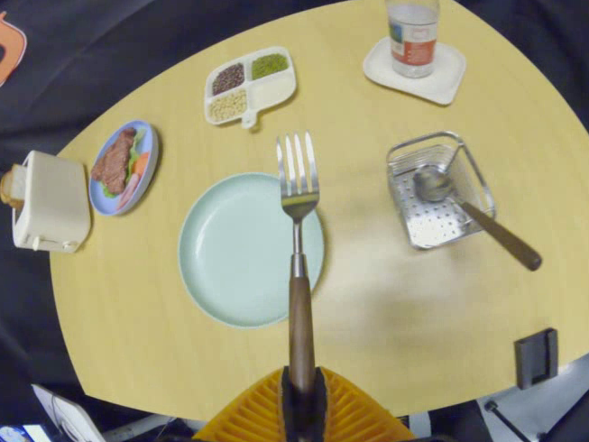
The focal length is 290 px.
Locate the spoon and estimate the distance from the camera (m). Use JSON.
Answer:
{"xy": [473, 215], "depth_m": 0.204}

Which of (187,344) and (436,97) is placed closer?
(436,97)

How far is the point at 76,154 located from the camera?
2.050 feet

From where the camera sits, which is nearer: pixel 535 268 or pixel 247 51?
pixel 535 268

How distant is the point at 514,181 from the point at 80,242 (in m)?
0.761

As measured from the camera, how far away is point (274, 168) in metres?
0.386

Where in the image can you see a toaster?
(50, 201)

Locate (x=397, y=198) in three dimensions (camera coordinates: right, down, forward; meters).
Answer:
(0.113, -0.029, 0.307)

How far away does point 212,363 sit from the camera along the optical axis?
0.357m

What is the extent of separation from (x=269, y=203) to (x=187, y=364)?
306 mm

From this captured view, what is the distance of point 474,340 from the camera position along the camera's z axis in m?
0.249

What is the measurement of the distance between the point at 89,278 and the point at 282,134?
0.511 meters

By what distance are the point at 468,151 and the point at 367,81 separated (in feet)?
0.761

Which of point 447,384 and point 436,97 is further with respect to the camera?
point 436,97

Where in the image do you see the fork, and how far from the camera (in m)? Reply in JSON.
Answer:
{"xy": [299, 210], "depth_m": 0.160}

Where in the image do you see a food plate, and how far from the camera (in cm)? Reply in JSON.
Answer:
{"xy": [124, 167], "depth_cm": 47.2}

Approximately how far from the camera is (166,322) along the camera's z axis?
397 millimetres

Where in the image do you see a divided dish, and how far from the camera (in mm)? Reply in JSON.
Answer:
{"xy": [250, 86], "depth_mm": 419}

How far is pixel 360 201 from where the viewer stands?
334 mm

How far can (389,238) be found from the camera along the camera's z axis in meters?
0.313

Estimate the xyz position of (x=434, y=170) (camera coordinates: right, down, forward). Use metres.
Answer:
(0.153, -0.067, 0.291)

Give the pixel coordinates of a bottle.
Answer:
[412, 19]

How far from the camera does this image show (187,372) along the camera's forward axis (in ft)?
1.212
